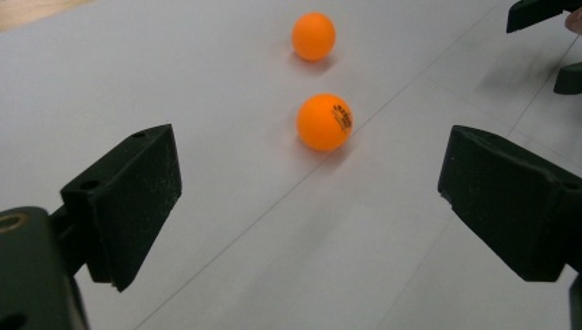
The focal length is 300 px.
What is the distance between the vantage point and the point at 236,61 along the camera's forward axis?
276mm

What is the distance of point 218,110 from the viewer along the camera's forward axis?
0.790 ft

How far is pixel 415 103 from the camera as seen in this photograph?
10.36 inches

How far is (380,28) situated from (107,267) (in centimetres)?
34.2

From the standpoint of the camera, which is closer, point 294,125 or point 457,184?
point 457,184

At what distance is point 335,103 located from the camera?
0.199 metres

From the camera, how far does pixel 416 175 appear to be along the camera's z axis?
0.221m

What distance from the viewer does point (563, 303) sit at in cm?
17.8

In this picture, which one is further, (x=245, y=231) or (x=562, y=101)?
(x=562, y=101)

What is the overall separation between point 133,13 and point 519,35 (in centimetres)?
42.8

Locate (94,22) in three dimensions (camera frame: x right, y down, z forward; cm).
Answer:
(-19.5, -14.1, 29.3)

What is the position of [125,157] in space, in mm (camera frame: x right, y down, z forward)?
(-41, -2, 73)

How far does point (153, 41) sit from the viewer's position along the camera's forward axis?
0.926ft

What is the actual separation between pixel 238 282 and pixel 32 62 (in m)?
0.263

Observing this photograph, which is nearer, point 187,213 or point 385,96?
point 187,213

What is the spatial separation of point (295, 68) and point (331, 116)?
4.02 inches

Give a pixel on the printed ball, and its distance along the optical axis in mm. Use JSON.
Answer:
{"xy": [326, 121], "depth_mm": 197}

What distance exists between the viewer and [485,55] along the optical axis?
0.313 metres
